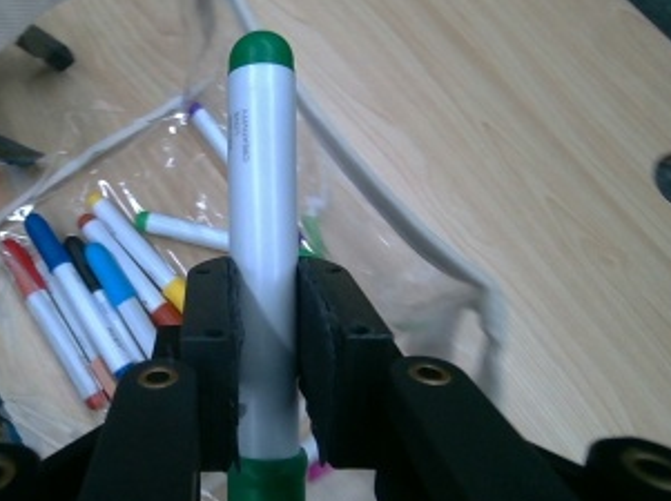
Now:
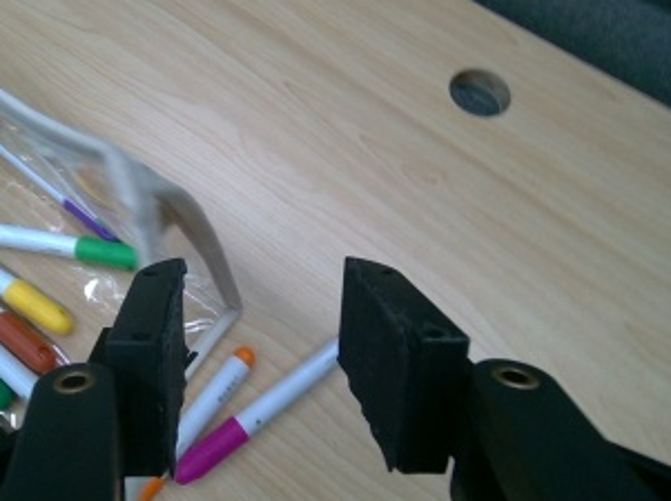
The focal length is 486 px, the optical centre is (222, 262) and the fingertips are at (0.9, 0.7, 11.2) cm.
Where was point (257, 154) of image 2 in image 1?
[440, 191]
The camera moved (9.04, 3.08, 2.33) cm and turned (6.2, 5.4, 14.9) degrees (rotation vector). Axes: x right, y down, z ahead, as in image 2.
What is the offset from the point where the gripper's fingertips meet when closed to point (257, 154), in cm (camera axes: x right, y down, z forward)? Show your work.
Same point in image 1: (440, 191)
Lens distortion: small
Corrected for the turn = (440, 191) rotated by (-6.2, -5.4, -14.9) degrees = (367, 200)
Shift in x = 367 − 257 = 110 px
Pixels from centre = 367 − 222 = 145 px
Depth = (focal length × move right − pixels from centre × move ahead) / shift = (486 × 9.04 − 145 × 2.33) / 110 = (4393.44 − 337.85) / 110 = 4055.59 / 110 = 36.9 cm
Right of the camera = (x − centre x) × depth / focal length = (257 − 222) × 36.9 / 486 = 2.7 cm
Down from the camera = (y − centre y) × depth / focal length = (154 − 262) × 36.9 / 486 = -8.2 cm
From the fingertips = (right, down, depth) − fingertips = (2.7, -8.2, 36.9) − (0.9, 0.7, 11.2) = (1.8, -8.9, 25.7) cm
Between the fingers? no
